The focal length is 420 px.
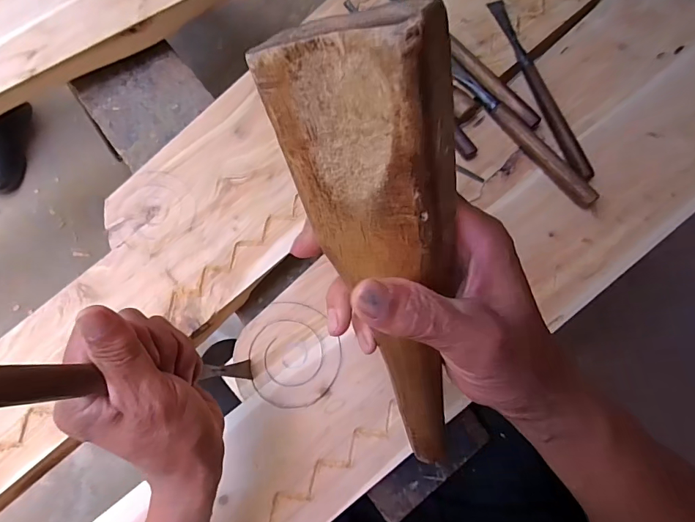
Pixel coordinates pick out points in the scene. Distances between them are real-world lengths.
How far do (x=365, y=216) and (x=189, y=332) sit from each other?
1.051 feet

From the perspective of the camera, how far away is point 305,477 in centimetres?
38.3

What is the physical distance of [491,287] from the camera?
0.644 ft

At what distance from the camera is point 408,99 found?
0.433 ft

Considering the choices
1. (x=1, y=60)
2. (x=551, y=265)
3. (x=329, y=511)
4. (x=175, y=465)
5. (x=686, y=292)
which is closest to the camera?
(x=175, y=465)

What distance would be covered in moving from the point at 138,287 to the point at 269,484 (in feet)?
0.793

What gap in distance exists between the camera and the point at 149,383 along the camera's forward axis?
22.5 cm

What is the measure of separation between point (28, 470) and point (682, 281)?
1.647 m

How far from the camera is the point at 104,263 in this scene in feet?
1.451

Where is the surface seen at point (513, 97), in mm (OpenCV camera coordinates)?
(186, -184, 481)

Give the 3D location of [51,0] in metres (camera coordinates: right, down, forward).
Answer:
(-0.381, -0.334, 0.522)

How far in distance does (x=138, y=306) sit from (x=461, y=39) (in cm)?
48.9

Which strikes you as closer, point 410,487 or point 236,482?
point 236,482

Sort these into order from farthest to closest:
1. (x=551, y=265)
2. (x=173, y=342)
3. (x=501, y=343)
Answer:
(x=551, y=265), (x=173, y=342), (x=501, y=343)

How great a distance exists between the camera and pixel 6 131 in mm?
1067

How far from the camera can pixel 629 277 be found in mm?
1491

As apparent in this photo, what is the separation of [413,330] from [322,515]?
29.5 cm

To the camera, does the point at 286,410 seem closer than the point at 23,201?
Yes

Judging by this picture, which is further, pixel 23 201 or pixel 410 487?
pixel 23 201

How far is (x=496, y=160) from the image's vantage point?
1.564 feet

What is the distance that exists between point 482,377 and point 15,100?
2.105ft

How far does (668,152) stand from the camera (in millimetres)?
484

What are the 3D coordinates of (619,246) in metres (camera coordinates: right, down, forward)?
(0.280, -0.014, 0.445)
